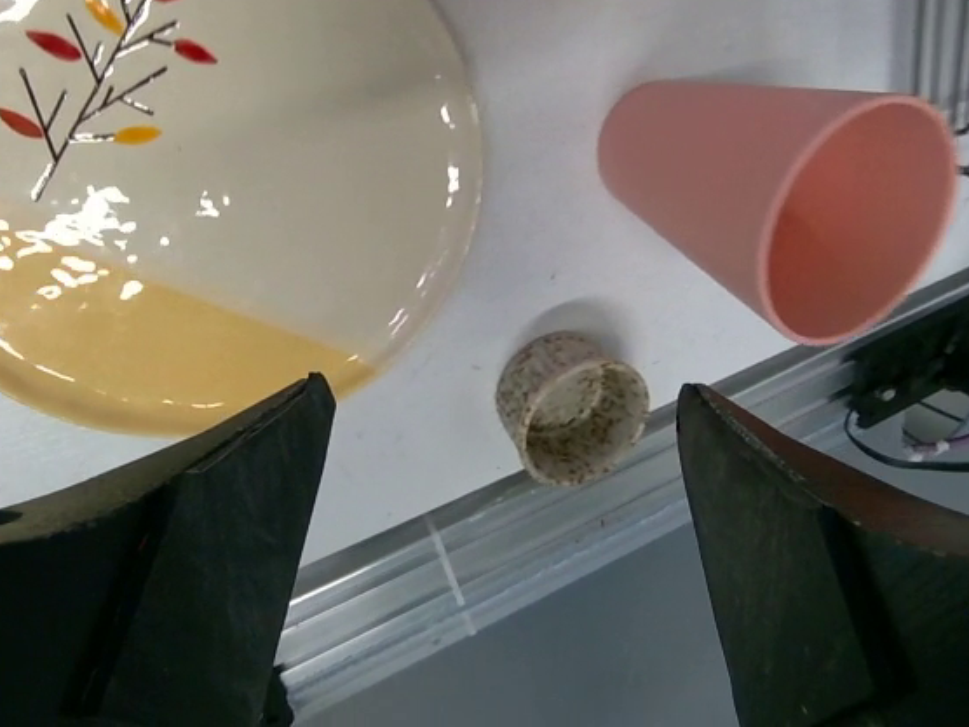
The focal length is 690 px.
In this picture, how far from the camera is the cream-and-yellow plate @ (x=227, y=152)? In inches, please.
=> 9.7 in.
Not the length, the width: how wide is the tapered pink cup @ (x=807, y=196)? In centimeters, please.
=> 8.0 cm.
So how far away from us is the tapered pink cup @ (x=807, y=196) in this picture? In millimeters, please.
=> 286 mm.
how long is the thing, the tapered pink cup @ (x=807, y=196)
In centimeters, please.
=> 12.5 cm.
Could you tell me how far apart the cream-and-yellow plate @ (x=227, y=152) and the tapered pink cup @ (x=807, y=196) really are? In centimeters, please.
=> 23.1 cm.
